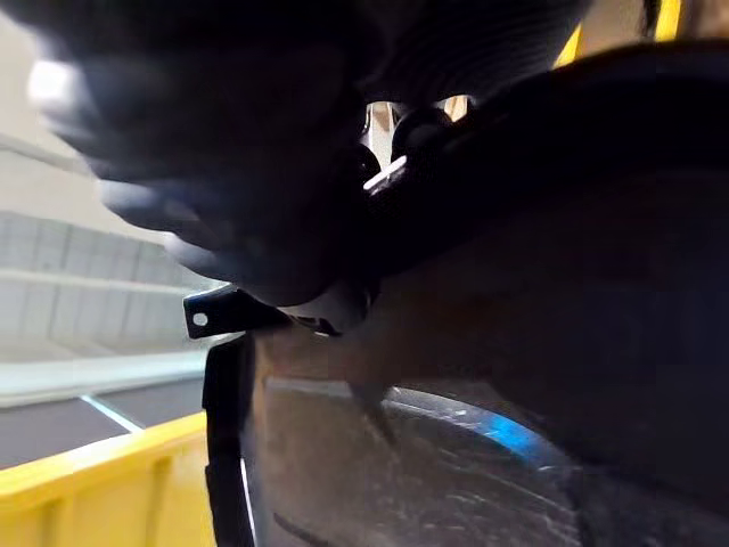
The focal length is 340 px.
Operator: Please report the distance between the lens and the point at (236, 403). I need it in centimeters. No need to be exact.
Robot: 17 centimeters
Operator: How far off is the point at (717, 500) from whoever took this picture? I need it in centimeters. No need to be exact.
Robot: 6 centimeters
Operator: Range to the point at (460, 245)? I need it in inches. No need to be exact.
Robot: 4 inches
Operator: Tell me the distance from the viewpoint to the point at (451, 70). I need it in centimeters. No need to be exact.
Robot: 7 centimeters
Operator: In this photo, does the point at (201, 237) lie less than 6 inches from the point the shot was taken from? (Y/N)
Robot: Y
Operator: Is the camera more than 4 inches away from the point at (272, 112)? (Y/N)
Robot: N
